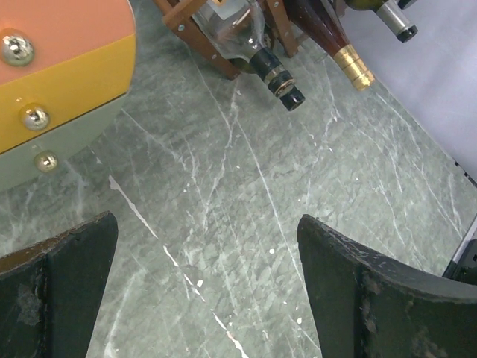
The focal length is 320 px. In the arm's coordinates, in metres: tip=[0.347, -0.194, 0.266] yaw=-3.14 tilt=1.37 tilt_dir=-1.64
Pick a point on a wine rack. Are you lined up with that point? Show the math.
Wine rack: at (199, 41)
Spot straight below the gripper: (138, 292)
Gap right in the image ~ 0.022 m
Gap up in the image ~ 0.271 m
Image right, in the arm's axes = (cos(yaw), sin(yaw)) = (cos(-3.14), sin(-3.14)) = (-1.000, -0.002)
Image up, in the arm's axes = (-sin(yaw), cos(yaw)) = (0.002, -1.000)
Move = gap right * image right + gap up * image up = 0.022 * (-1.000, -0.002) + 0.271 * (0.002, -1.000) = (-0.021, -0.271) m
Target = tip + move = (0.347, -0.194) + (-0.021, -0.271) = (0.326, -0.465) m
Length of the move = sqrt((-0.021)**2 + (-0.271)**2) = 0.272 m
Lined up (within 0.02 m)? 0.272 >= 0.02, so no
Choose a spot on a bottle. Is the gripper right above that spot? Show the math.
Bottle: at (229, 19)
Spot straight below the gripper: (138, 292)
Gap right in the image ~ 0.046 m
Gap up in the image ~ 0.271 m
Image right, in the arm's axes = (cos(yaw), sin(yaw)) = (cos(-3.14), sin(-3.14)) = (-1.000, -0.002)
Image up, in the arm's axes = (-sin(yaw), cos(yaw)) = (0.002, -1.000)
Move = gap right * image right + gap up * image up = 0.046 * (-1.000, -0.002) + 0.271 * (0.002, -1.000) = (-0.045, -0.271) m
Target = tip + move = (0.347, -0.194) + (-0.045, -0.271) = (0.302, -0.465) m
Length of the move = sqrt((-0.045)**2 + (-0.271)**2) = 0.275 m
Lined up (within 0.02 m)? 0.275 >= 0.02, so no
